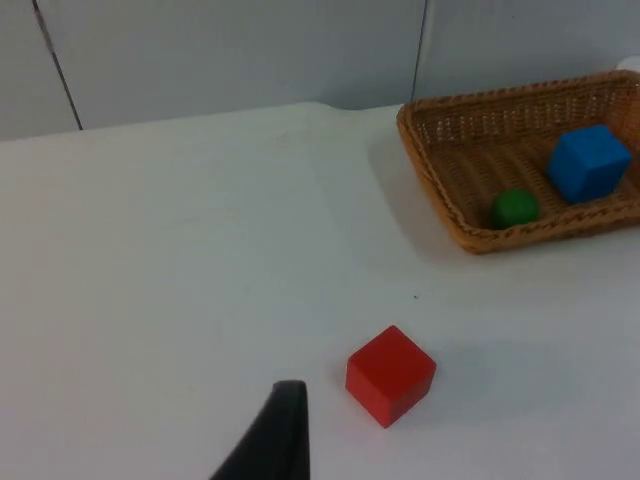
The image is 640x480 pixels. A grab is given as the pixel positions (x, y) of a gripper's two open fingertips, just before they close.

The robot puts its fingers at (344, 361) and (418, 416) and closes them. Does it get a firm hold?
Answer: Yes

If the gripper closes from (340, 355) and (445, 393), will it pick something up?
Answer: Yes

